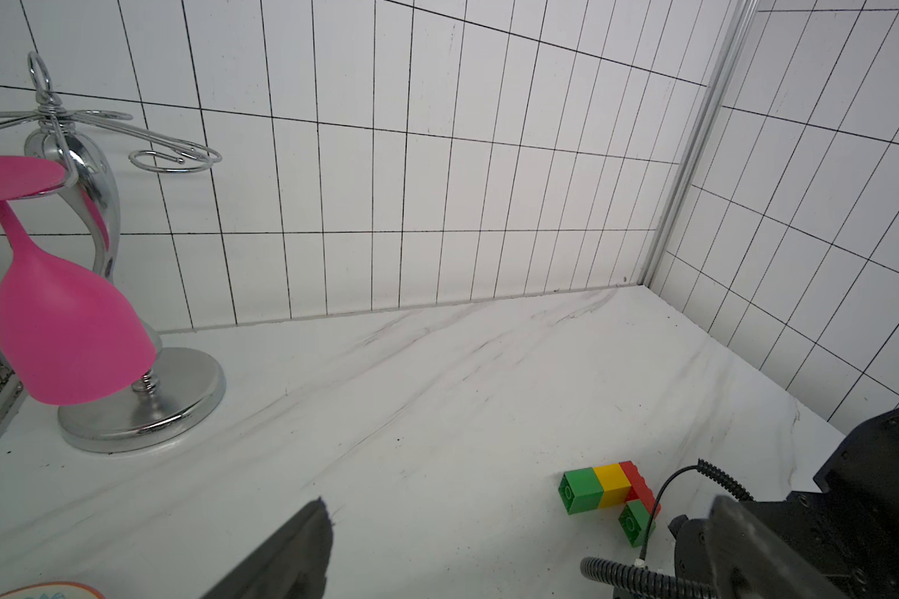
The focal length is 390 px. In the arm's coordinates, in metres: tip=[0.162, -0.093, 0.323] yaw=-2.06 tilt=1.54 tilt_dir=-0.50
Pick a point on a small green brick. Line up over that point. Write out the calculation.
Small green brick: pixel (581, 487)
Where the gripper would land: below the picture
Gap right in the picture ≈ 0.149 m
Gap up in the picture ≈ 0.227 m
Picture right, in the arm's axes = (cos(yaw), sin(yaw)) = (cos(-2.06), sin(-2.06)) = (-0.470, -0.883)
Picture up, in the arm's axes = (-sin(yaw), cos(yaw)) = (0.883, -0.470)
Move = gap right · picture right + gap up · picture up = 0.149 · (-0.470, -0.883) + 0.227 · (0.883, -0.470) = (0.130, -0.238) m
Goal = tip + move = (0.162, -0.093) + (0.130, -0.238) = (0.292, -0.331) m
Distance to move = √(0.130² + (-0.238)²) = 0.271 m
Lined up before the move (within 0.02 m)? 0.271 ≥ 0.02, so no
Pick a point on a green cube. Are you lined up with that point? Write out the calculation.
Green cube: pixel (635, 518)
Where the gripper would land: below the picture
Gap right in the picture ≈ 0.206 m
Gap up in the picture ≈ 0.203 m
Picture right, in the arm's axes = (cos(yaw), sin(yaw)) = (cos(-2.06), sin(-2.06)) = (-0.470, -0.883)
Picture up, in the arm's axes = (-sin(yaw), cos(yaw)) = (0.883, -0.470)
Move = gap right · picture right + gap up · picture up = 0.206 · (-0.470, -0.883) + 0.203 · (0.883, -0.470) = (0.082, -0.277) m
Goal = tip + move = (0.162, -0.093) + (0.082, -0.277) = (0.244, -0.370) m
Distance to move = √(0.082² + (-0.277)²) = 0.289 m
Lined up (within 0.02 m)? 0.289 ≥ 0.02, so no
